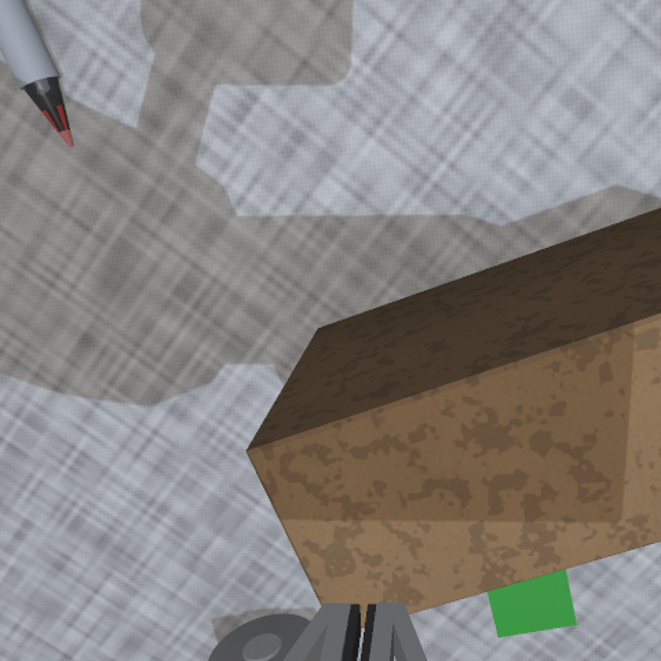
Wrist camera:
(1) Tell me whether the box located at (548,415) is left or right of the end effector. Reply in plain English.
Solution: To grasp the box located at (548,415), the jaws have to slide right.
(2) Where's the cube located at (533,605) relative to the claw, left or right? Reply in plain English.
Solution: To line up with the cube located at (533,605), the gripper must shift right.
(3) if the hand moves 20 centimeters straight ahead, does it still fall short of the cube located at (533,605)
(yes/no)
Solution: no
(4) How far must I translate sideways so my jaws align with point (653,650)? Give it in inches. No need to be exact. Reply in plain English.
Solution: The side-to-side move that centers the gripper on point (653,650) is 3 inches to the right.
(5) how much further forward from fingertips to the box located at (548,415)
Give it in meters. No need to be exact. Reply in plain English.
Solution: Depth-wise, along the approach, the box located at (548,415) lies in front of the fingers by 0.04 meters.
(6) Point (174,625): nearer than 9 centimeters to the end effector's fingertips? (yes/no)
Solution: no
